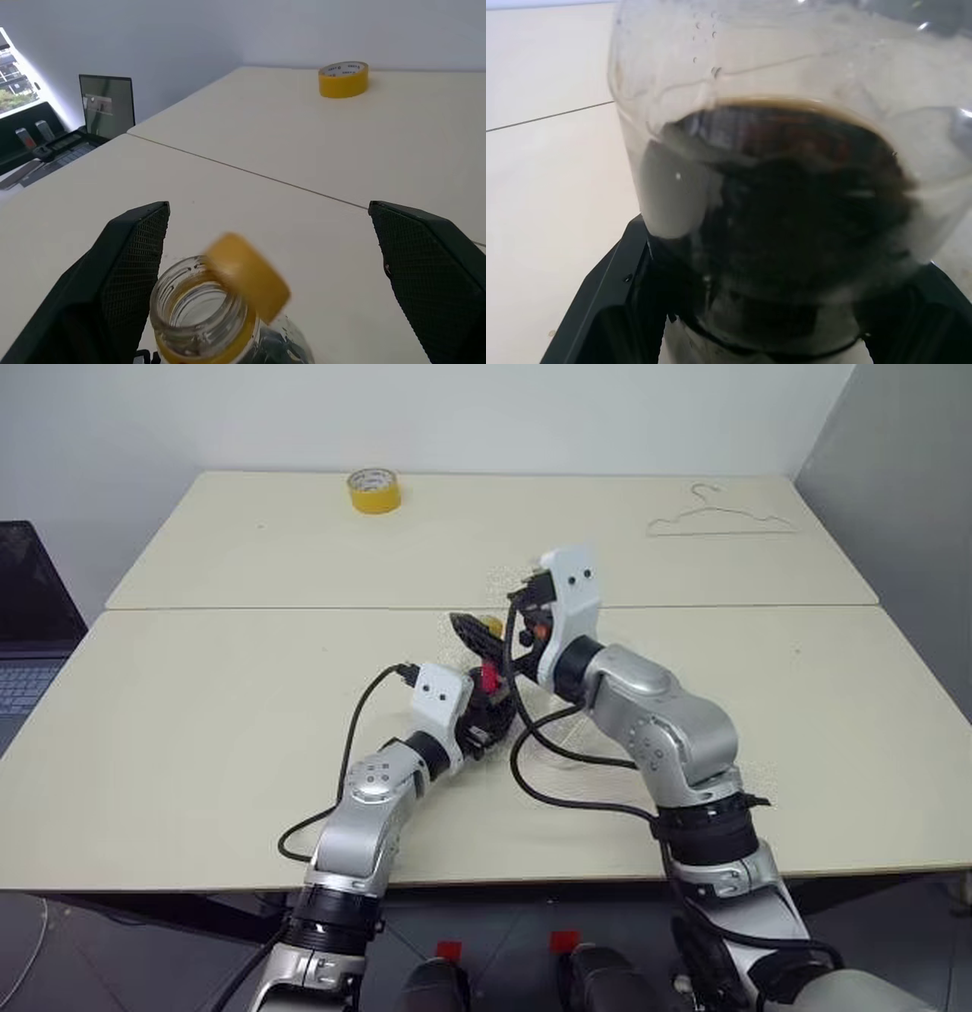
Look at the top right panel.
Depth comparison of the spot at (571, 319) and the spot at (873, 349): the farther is the spot at (873, 349).
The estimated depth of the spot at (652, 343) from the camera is 0.069 m.
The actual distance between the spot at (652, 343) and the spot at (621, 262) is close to 0.021 m.
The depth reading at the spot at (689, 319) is 0.069 m.
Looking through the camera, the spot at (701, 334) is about 0.069 m away.
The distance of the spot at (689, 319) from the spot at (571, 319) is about 0.025 m.
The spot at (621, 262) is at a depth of 0.066 m.
